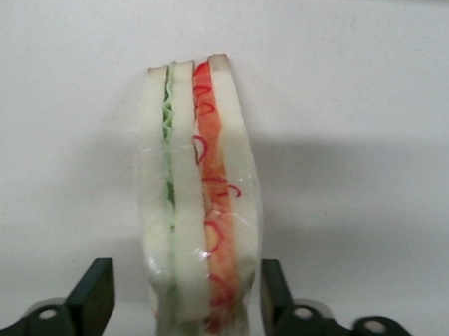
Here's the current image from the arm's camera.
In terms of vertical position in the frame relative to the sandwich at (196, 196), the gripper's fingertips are further down.
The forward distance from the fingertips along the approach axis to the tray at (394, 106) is 7.8 cm.
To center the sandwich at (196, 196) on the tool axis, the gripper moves 0.4 cm right and 3.6 cm up.
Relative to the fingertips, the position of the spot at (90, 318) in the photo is lower.
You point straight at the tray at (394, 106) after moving 11.8 cm right and 6.7 cm up.
